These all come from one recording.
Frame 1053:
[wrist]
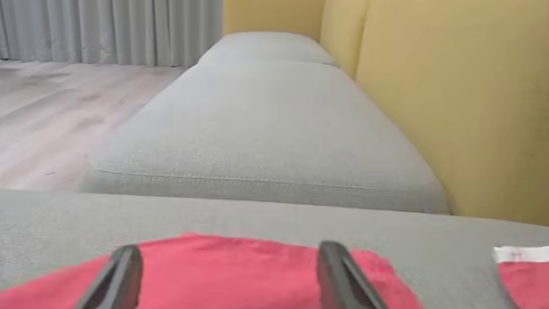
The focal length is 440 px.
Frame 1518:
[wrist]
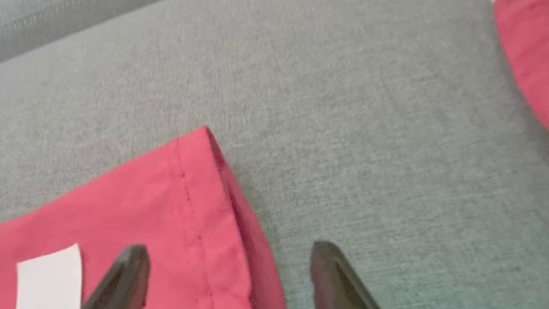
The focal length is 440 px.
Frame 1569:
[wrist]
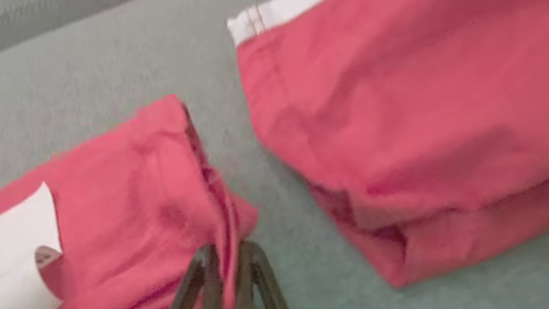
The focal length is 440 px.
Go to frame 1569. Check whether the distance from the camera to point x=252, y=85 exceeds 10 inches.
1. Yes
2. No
2.

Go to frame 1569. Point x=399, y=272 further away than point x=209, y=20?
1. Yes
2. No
2.

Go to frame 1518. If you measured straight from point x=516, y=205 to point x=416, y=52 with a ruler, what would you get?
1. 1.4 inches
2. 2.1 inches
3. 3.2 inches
3.

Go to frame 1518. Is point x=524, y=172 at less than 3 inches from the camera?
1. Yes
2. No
2.

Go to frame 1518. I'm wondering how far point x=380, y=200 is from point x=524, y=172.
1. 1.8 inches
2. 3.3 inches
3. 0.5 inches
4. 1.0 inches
1.

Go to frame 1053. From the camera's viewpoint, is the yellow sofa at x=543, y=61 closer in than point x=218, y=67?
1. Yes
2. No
1.

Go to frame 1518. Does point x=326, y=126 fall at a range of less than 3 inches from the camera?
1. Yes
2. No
2.

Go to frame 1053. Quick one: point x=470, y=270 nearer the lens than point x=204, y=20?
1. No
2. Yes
2.

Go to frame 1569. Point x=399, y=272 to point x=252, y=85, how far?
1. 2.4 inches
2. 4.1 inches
2.

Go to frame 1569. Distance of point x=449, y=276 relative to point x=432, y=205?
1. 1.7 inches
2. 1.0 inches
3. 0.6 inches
2.

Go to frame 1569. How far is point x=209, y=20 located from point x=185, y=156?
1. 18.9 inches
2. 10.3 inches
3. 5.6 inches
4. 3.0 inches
3.

